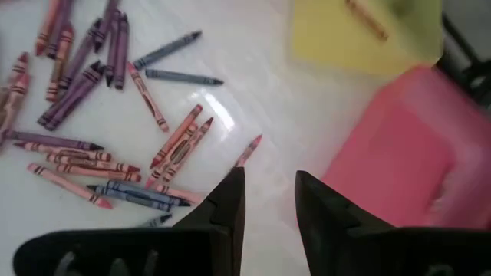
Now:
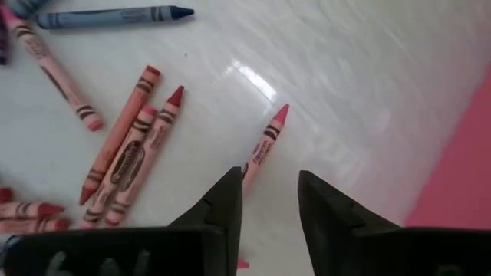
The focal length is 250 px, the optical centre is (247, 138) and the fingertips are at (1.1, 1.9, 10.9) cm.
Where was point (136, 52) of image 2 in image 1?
[192, 96]
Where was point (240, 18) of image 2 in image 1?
[244, 89]
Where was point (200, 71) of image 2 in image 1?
[222, 111]
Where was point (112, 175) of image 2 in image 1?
[171, 155]
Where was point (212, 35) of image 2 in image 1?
[229, 95]
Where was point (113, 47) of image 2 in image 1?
[181, 92]
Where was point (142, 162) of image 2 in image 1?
[188, 151]
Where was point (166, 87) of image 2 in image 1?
[204, 116]
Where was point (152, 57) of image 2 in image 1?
[199, 100]
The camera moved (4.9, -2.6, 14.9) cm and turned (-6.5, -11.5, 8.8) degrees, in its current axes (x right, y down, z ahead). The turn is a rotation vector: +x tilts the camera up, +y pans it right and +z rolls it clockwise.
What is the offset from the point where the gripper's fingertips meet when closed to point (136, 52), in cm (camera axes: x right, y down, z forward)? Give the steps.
Same point in image 1: (192, 96)
Lens distortion: small
With the camera's turn undone = (192, 96) rotated by (6.5, 11.5, -8.8) degrees = (234, 73)
Disparity in x = 234 - 136 = 98 px
Pixels from centre = 234 - 247 = -13 px
Depth = (focal length * move right - pixels from centre * move ahead) / disparity = (250 * 4.9 - (-13) * 14.9) / 98 = (1225 - (-193.7)) / 98 = 1418.7 / 98 = 14.5 cm
Right of the camera = (x - centre x) * depth / focal length = (136 - 247) * 14.5 / 250 = -6.4 cm
Down from the camera = (y - centre y) * depth / focal length = (52 - 138) * 14.5 / 250 = -5.0 cm
Offset = (right, down, depth) - fingertips = (-6.4, -5.0, 14.5) - (1.1, 1.9, 10.9) = (-7.5, -6.9, 3.6) cm
Between the fingers? no
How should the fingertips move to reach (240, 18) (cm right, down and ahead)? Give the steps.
Same point in image 1: (244, 89)
Lens distortion: small
With the camera's turn undone = (244, 89) rotated by (6.5, 11.5, -8.8) degrees = (285, 55)
Disparity in x = 285 - 240 = 45 px
Pixels from centre = 285 - 247 = 38 px
Depth = (focal length * move right - pixels from centre * move ahead) / disparity = (250 * 4.9 - 38 * 14.9) / 45 = (1225 - 566.2) / 45 = 658.8 / 45 = 14.6 cm
Right of the camera = (x - centre x) * depth / focal length = (240 - 247) * 14.6 / 250 = -0.4 cm
Down from the camera = (y - centre y) * depth / focal length = (18 - 138) * 14.6 / 250 = -7.0 cm
Offset = (right, down, depth) - fingertips = (-0.4, -7.0, 14.6) - (1.1, 1.9, 10.9) = (-1.5, -8.9, 3.7) cm
Between the fingers? no
